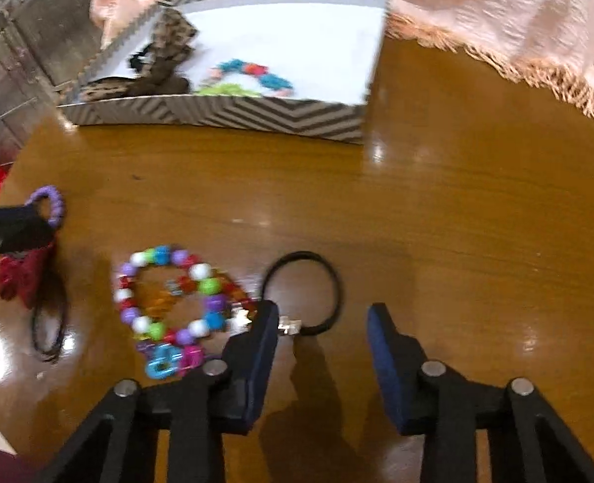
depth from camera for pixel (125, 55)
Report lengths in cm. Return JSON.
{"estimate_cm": 29.9}
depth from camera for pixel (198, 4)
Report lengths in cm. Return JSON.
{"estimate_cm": 30.8}
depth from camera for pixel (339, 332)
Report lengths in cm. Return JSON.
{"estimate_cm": 14.8}
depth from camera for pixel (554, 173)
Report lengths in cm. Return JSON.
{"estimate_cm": 16.6}
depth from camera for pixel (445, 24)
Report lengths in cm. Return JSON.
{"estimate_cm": 24.4}
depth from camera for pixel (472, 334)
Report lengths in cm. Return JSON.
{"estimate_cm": 13.6}
